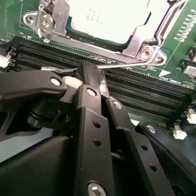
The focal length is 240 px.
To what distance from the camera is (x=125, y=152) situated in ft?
0.32

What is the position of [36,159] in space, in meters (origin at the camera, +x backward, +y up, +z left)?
(-0.075, -0.019, 0.019)

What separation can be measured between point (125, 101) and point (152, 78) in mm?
30

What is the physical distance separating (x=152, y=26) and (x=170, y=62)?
0.04 metres

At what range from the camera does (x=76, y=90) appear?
4.97 inches

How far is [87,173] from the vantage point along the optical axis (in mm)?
70

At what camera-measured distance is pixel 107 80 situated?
0.617 feet

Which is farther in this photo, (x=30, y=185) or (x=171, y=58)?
(x=171, y=58)

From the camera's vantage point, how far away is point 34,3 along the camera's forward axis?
0.501ft

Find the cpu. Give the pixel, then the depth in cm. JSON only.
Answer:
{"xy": [111, 1], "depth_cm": 14.2}

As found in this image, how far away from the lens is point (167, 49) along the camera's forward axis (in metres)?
0.17

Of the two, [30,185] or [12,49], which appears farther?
[12,49]

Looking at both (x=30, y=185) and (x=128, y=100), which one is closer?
(x=30, y=185)

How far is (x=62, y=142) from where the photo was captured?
0.09 meters

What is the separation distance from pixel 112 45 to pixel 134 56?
0.02 m

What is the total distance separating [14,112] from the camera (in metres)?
0.10

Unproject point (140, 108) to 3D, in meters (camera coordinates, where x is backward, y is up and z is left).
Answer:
(-0.206, -0.008, -0.036)

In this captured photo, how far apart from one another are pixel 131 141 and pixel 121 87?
0.10m
